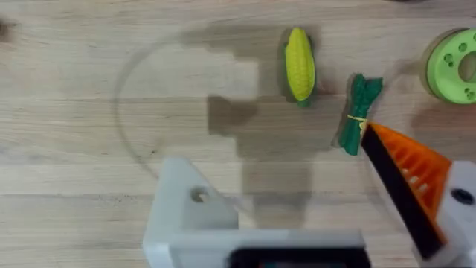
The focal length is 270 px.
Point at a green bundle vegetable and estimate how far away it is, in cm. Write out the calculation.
Location: (358, 114)
Edge pixels: (350, 154), (368, 80)
Size in pixels = sqrt((368 - 350)^2 + (154 - 80)^2) = 76 px
Physical size ≈ 10.0 cm
Distance = focal length * physical size / size in pixels = 270 * 10.0 / 76 = 35.5 cm
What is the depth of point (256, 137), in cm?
37.1
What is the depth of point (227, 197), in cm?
37.8
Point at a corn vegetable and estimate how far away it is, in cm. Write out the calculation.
Location: (299, 62)
Edge pixels: (296, 27), (303, 107)
Size in pixels = sqrt((303 - 296)^2 + (107 - 27)^2) = 80 px
Physical size ≈ 10.0 cm
Distance = focal length * physical size / size in pixels = 270 * 10.0 / 80 = 33.8 cm
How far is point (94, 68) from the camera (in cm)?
37.0
